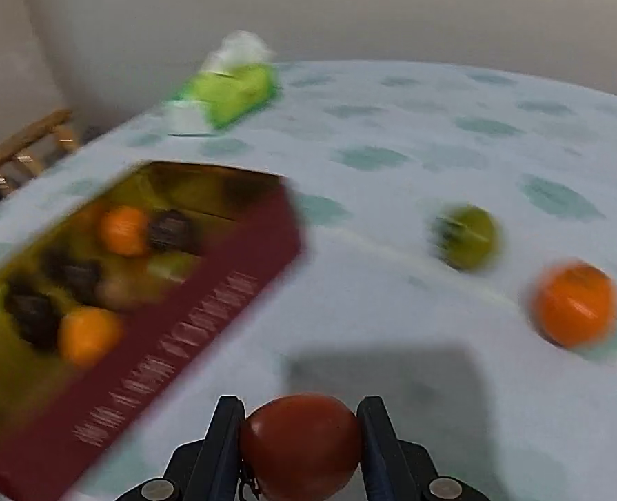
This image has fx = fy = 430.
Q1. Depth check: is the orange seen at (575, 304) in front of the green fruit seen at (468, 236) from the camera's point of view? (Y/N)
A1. Y

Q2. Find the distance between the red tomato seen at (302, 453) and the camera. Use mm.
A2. Maybe 96 millimeters.

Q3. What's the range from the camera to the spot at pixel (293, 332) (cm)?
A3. 22.1 centimeters.

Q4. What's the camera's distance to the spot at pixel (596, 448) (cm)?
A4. The depth is 13.1 centimeters.

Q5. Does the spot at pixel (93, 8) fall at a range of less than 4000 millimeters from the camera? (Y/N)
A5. Y

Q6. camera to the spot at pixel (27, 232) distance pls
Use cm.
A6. 43.2 centimeters from the camera.

